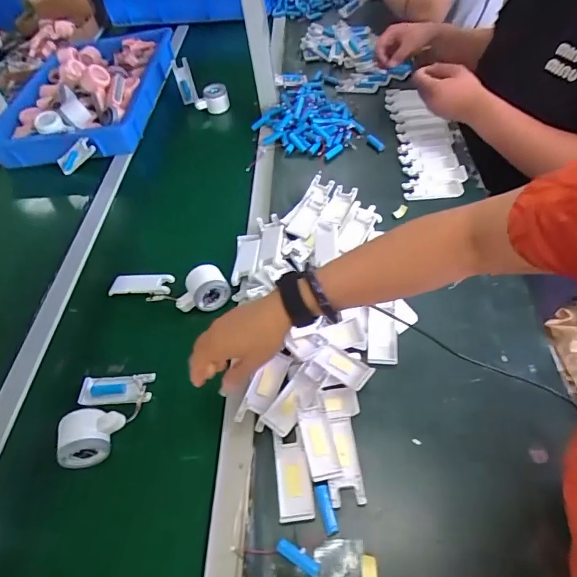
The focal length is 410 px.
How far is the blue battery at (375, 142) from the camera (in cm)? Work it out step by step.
Endpoints: (366, 135), (383, 150)
True size ≈ 4.9 cm
Apparent size = √((383 - 366)² + (150 - 135)²) = 23 px
Distance = focal length × true size / apparent size = 410 × 4.9 / 23 = 87.3 cm
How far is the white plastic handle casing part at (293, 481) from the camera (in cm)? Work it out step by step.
Endpoints: (296, 428), (305, 520)
True size ≈ 11.2 cm
Apparent size = √((305 - 296)² + (520 - 428)²) = 92 px
Distance = focal length × true size / apparent size = 410 × 11.2 / 92 = 49.9 cm
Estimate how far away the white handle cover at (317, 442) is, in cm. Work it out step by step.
Endpoints: (306, 397), (328, 480)
True size ≈ 10.7 cm
Apparent size = √((328 - 306)² + (480 - 397)²) = 86 px
Distance = focal length × true size / apparent size = 410 × 10.7 / 86 = 51.0 cm
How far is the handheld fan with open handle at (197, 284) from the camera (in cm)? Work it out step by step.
Endpoints: (109, 288), (231, 288)
True size ≈ 19.9 cm
Apparent size = 231 - 109 = 122 px
Distance = focal length × true size / apparent size = 410 × 19.9 / 122 = 66.9 cm
